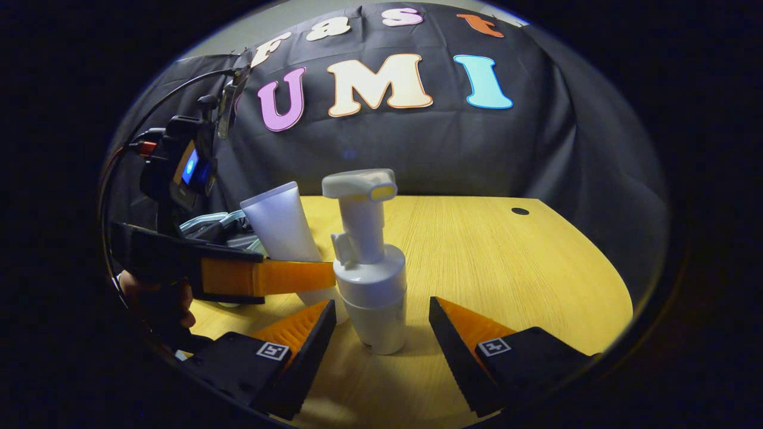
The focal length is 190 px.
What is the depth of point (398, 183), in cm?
68.0
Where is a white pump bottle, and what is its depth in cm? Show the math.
Pixel: (369, 264)
Edges: (333, 266), (404, 258)
Size in pixels = sqrt((404 - 333)^2 + (266 - 258)^2) = 71 px
Physical size: about 4.6 cm
Distance from the camera = focal length * physical size / size in pixels = 190 * 4.6 / 71 = 12.3 cm
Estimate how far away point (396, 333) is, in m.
0.14
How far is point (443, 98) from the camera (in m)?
0.50
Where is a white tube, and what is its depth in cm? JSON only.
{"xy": [274, 210], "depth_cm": 14.9}
